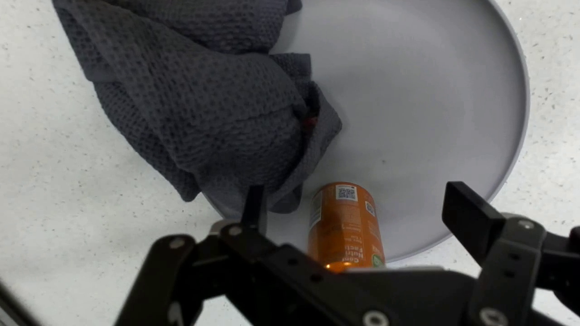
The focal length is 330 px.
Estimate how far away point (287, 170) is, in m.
0.23
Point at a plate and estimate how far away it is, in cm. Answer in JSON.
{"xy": [431, 99], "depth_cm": 25.3}
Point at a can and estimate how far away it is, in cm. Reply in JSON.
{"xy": [345, 222], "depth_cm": 24.3}
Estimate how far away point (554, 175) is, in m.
0.27
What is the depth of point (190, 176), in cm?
22.6
